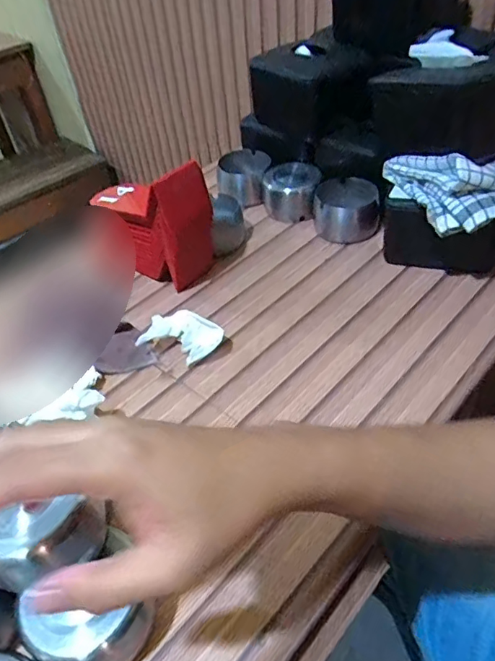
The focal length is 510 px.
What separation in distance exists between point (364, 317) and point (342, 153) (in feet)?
0.865

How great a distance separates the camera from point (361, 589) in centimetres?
38.8

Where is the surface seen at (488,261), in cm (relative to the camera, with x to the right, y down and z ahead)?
(31.2, -8.9, 65.9)

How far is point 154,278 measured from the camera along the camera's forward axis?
63.6 centimetres

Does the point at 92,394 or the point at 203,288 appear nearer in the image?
the point at 92,394

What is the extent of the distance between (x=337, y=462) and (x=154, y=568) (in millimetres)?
106

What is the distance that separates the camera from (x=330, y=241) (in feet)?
2.176

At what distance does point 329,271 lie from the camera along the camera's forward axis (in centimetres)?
61.3

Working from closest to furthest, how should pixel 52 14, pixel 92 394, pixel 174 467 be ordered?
pixel 174 467, pixel 92 394, pixel 52 14

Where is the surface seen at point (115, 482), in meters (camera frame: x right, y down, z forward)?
(-0.056, 0.064, 0.216)

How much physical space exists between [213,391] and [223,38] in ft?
2.797

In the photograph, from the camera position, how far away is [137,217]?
1.859 ft

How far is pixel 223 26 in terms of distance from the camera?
1017 millimetres

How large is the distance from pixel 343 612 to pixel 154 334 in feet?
0.988

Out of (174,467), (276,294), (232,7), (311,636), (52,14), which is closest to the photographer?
(174,467)

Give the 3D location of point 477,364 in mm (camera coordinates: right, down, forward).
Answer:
(224, 33, 497)

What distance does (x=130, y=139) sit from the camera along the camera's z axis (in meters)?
1.538

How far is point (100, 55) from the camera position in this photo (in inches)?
55.49

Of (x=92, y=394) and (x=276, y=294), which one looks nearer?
(x=92, y=394)

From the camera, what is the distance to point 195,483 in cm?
22.9

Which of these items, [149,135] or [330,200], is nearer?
[330,200]

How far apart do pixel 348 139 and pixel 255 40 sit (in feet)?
1.521

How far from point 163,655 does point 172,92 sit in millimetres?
1256
